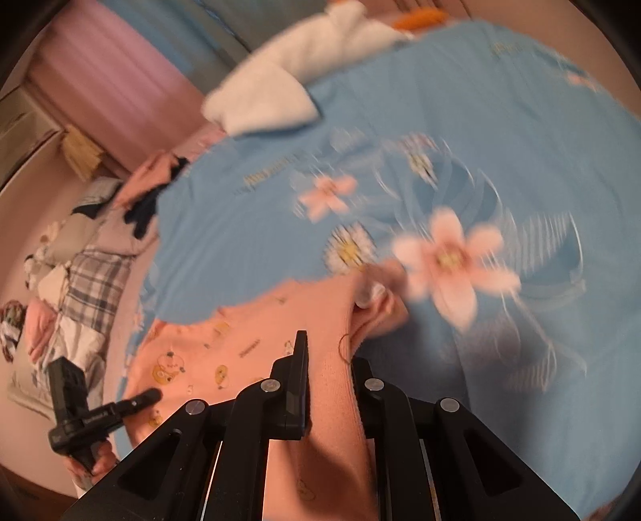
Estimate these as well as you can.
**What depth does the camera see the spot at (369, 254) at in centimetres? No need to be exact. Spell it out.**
twenty-four centimetres

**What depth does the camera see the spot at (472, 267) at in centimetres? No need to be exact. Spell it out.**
seventeen centimetres

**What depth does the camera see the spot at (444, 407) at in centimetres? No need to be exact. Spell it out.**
six centimetres

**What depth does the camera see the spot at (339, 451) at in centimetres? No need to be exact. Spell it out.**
six centimetres

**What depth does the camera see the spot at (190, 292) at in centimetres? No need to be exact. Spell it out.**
forty-one centimetres

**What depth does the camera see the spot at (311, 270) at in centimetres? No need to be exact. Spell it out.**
twenty-seven centimetres

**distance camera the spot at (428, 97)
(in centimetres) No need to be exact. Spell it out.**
twenty-nine centimetres

